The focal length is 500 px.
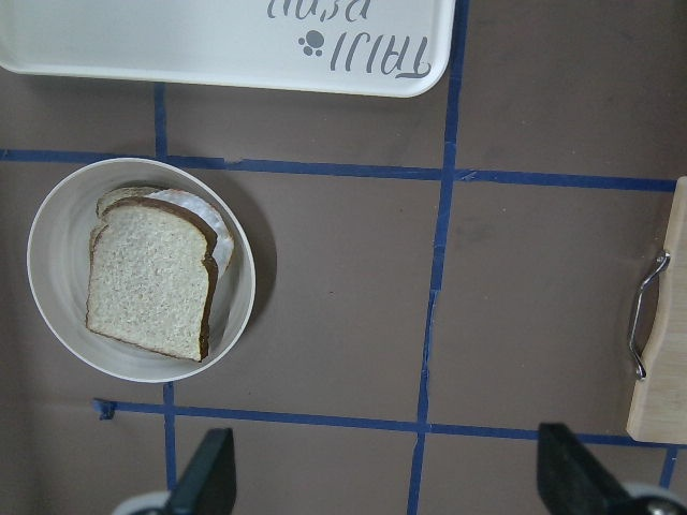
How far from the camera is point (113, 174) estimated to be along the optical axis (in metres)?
0.420

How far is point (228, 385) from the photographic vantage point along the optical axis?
0.477 m

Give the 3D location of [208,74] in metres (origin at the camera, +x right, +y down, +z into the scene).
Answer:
(-0.113, -0.151, 0.411)

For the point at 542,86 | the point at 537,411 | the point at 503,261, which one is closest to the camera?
the point at 542,86

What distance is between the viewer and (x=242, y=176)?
43.1 cm

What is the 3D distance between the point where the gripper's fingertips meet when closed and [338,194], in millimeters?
292

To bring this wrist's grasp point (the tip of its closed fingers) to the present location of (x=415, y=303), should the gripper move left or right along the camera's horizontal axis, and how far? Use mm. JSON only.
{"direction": "right", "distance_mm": 51}

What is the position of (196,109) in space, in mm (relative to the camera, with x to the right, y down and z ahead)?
(-125, -124, 420)

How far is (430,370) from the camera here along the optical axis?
18.20 inches

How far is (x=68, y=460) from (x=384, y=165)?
433 millimetres

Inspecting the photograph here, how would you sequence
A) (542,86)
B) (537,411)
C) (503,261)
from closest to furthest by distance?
(542,86) < (503,261) < (537,411)

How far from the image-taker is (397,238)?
1.429 feet

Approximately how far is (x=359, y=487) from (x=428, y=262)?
23.9 cm

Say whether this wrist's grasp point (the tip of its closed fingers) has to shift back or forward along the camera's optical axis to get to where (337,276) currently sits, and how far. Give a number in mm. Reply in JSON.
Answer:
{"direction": "forward", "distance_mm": 286}

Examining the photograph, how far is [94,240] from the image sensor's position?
1.351 feet

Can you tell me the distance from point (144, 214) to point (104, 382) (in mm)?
194

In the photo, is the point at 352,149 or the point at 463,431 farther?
the point at 463,431

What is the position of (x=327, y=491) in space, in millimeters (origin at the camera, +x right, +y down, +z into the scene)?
(-18, 234, 498)

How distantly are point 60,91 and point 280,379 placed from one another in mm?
317

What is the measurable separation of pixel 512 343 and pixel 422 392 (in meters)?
0.094

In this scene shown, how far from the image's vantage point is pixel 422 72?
401mm

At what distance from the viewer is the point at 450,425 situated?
47.4 cm

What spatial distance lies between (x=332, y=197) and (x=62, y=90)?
246 millimetres

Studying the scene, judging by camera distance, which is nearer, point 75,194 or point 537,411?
point 75,194

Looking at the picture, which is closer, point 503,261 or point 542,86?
point 542,86

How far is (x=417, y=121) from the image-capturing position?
1.354 ft

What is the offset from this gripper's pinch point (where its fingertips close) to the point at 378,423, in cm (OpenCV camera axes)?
(1.9, 10.1, 31.7)
